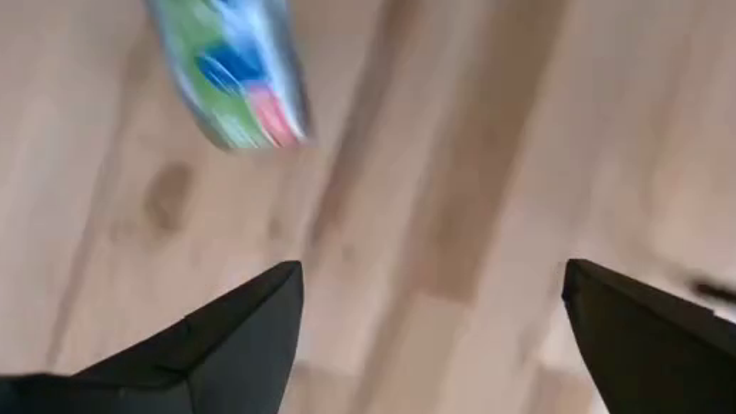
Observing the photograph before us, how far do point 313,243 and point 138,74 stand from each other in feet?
0.358

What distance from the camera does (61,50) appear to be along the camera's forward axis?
20.7 centimetres

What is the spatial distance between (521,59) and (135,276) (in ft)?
0.687

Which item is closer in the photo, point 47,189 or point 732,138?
point 47,189

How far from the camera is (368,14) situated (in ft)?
0.708

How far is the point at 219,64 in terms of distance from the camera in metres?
0.138

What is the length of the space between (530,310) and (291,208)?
13.0 cm

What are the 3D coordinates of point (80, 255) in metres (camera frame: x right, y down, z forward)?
(-0.128, 0.022, 0.213)

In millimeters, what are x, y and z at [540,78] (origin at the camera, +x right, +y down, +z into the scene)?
(86, -64, 223)

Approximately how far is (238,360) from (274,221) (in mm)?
147

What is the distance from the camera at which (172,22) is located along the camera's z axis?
0.443ft

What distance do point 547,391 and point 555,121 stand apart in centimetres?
13.9

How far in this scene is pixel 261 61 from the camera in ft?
0.457

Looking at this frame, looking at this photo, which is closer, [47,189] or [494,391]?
[47,189]

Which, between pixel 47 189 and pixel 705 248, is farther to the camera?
pixel 705 248

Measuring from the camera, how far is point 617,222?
23.1cm

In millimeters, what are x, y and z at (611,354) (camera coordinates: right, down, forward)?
(46, 28, 85)

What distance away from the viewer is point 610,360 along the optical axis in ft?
0.280

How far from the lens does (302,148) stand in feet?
0.713

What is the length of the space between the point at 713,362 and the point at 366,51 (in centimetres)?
18.9

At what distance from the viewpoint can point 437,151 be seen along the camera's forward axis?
22.2 cm
